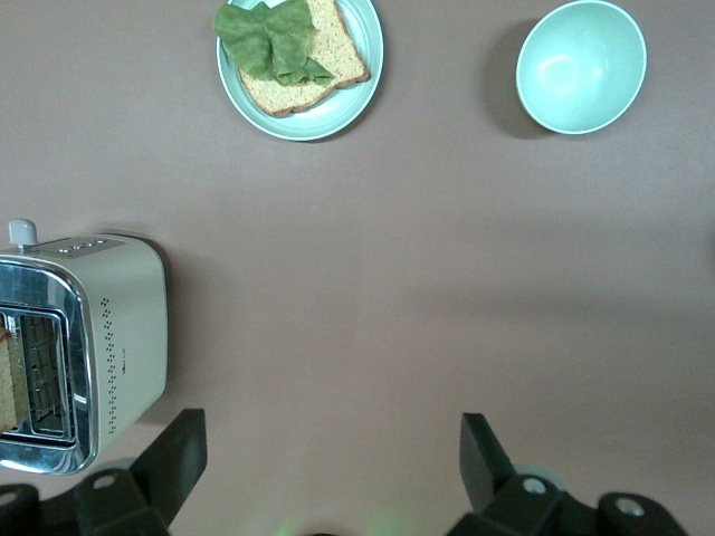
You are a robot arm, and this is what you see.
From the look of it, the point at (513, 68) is 20.4 inches from the camera.
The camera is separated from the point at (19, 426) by 18.8 inches.
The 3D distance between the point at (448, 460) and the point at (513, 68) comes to 21.4 inches.
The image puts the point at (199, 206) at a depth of 23.0 inches.
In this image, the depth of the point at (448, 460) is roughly 25.3 inches.
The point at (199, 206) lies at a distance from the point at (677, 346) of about 26.5 inches.
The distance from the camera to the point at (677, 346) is 22.8 inches.
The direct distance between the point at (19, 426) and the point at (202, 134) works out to 15.7 inches.
